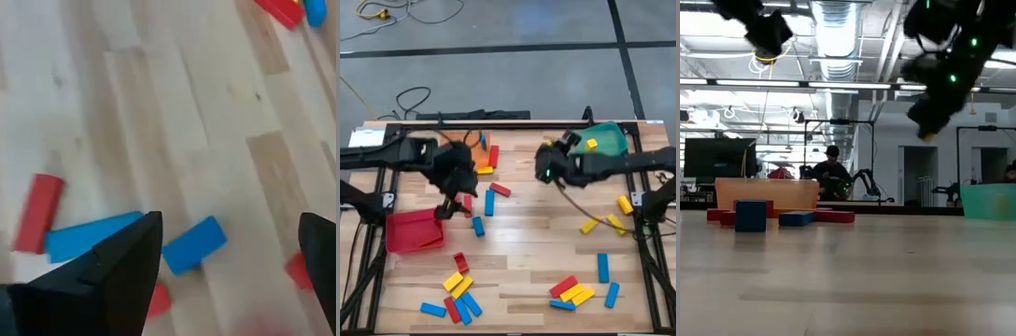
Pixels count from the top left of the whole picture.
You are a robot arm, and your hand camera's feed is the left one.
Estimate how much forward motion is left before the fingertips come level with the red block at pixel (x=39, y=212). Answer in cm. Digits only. 15.9
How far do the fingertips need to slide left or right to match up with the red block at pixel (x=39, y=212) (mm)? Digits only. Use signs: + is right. -167
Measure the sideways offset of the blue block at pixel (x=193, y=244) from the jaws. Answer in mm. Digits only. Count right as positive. -20
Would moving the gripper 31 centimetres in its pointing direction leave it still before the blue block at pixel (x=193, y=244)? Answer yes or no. no
